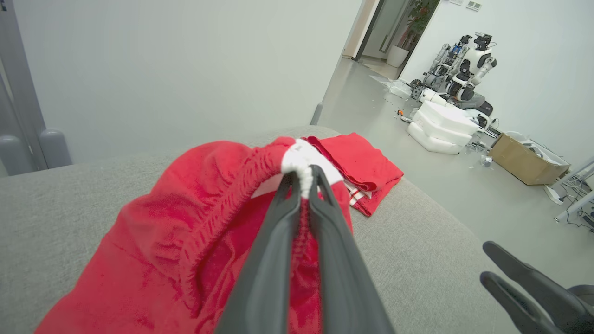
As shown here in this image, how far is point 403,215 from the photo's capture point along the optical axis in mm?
386

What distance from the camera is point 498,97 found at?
2.83 meters

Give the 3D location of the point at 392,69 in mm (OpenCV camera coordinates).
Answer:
(1895, -1782, 4419)

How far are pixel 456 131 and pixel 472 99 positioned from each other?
0.94 meters

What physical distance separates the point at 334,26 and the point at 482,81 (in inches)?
124.25

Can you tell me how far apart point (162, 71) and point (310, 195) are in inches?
23.78

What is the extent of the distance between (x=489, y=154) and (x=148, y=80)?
2.91 m

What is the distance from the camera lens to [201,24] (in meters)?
0.53

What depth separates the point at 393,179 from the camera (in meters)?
0.46

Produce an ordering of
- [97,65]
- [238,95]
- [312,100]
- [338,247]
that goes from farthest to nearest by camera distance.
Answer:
[312,100] > [238,95] > [97,65] > [338,247]

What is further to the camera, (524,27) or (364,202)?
(524,27)

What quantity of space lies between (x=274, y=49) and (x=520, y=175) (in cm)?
255.7

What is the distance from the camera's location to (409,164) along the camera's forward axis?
1.55 m

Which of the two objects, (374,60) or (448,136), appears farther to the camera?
(374,60)

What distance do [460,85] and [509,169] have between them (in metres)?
0.94

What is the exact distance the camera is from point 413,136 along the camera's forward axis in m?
1.93

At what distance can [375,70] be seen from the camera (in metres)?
3.98

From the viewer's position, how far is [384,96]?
107.89 inches

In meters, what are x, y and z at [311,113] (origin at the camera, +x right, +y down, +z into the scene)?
(0.070, -0.221, 1.093)

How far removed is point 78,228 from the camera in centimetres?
20.3

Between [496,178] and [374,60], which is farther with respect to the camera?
[374,60]

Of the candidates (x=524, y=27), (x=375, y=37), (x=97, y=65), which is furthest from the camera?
(x=375, y=37)

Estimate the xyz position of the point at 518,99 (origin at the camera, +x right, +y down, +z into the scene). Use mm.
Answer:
(2758, -753, 2687)
